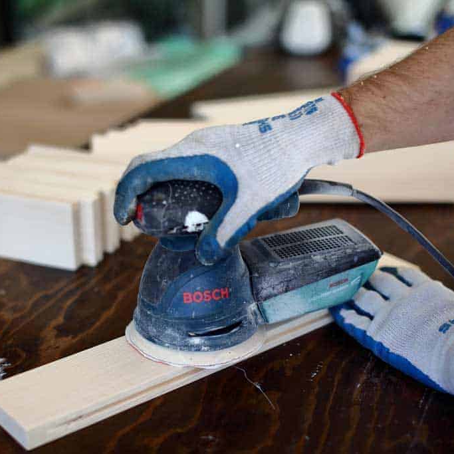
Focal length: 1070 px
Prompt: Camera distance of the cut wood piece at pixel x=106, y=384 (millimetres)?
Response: 1016 mm

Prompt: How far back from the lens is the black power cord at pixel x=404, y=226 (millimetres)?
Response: 1123 mm

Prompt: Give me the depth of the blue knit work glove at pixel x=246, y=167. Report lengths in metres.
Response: 0.995 m

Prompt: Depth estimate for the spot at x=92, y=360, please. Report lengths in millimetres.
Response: 1055 mm

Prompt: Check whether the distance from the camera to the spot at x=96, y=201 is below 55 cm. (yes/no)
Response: no

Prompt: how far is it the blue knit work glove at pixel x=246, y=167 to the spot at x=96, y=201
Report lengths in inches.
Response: 11.8 in

